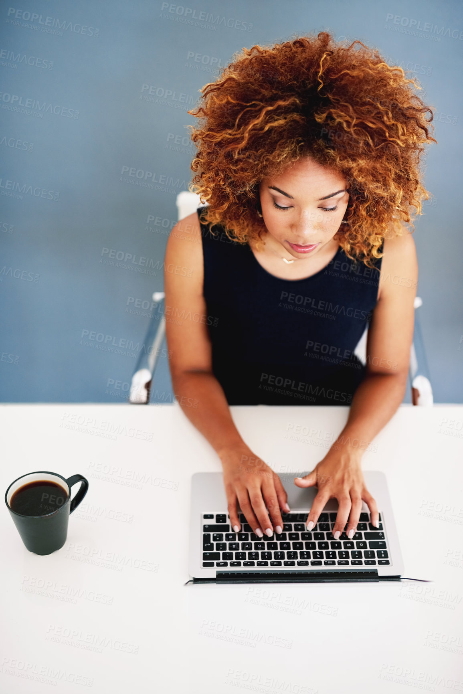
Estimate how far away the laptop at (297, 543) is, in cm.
92.6
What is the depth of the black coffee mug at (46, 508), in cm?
89.5
